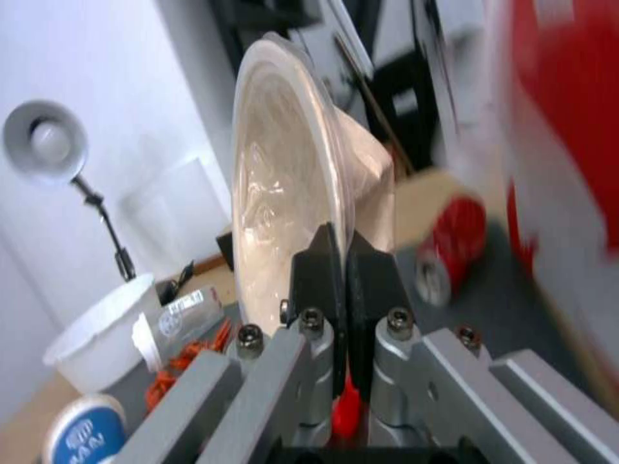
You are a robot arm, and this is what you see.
how far away is the spot at <340, 198> from the camera in this shot -> 137mm
What's the additional depth of the spot at <118, 169> compared with the spot at <128, 67>? -> 130mm
What depth does the camera see the spot at <93, 226> at? -> 1018mm
How far does the spot at <340, 198> sit from the spot at <189, 318>? -> 506mm
Find the distance between the spot at <513, 332> and the camera. -> 291mm
Is the spot at <189, 318> nearer to the point the photo was taken from than the spot at <91, 236>? -> yes
Please compute the straight-line distance between the spot at <118, 169> and the spot at <513, 332>. -> 993mm
